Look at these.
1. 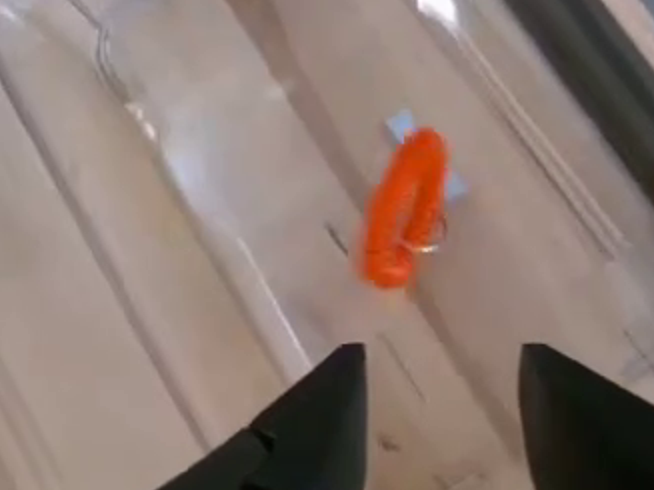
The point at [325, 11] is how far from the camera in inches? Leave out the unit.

9.9

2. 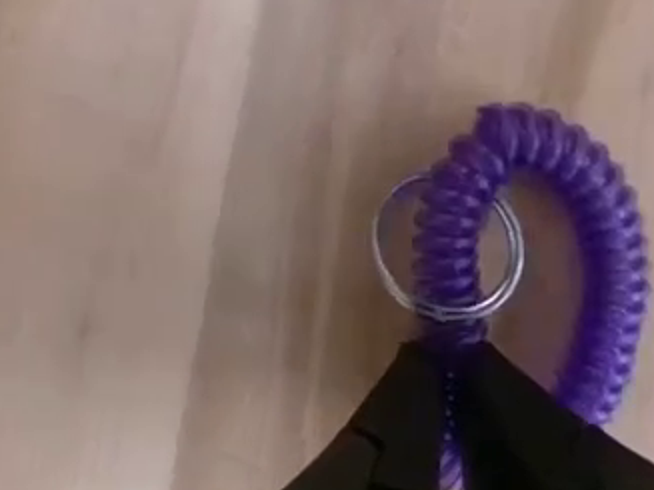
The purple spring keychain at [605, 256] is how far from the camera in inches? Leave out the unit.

3.8

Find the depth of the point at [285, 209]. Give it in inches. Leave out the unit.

4.4

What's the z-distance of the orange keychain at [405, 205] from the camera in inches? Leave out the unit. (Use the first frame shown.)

8.9

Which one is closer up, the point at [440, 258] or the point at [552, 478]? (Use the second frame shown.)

point at [552, 478]

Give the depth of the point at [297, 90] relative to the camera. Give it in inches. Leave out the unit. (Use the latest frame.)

4.3

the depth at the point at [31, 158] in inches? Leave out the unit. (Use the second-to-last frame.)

9.9

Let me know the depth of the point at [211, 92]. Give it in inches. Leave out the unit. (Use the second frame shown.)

4.3

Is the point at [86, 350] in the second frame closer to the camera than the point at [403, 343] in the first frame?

yes

